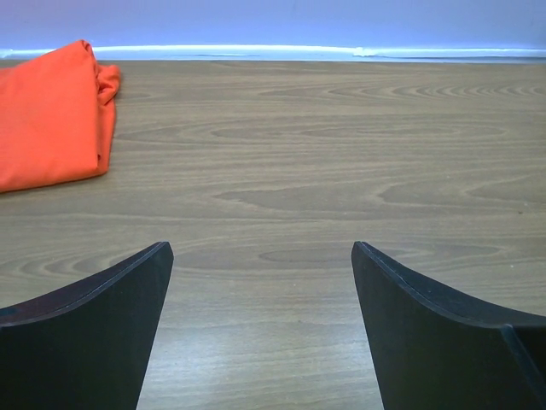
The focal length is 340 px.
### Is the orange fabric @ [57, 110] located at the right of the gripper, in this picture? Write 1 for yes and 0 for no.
0

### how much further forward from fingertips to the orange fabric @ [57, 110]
26.0 cm

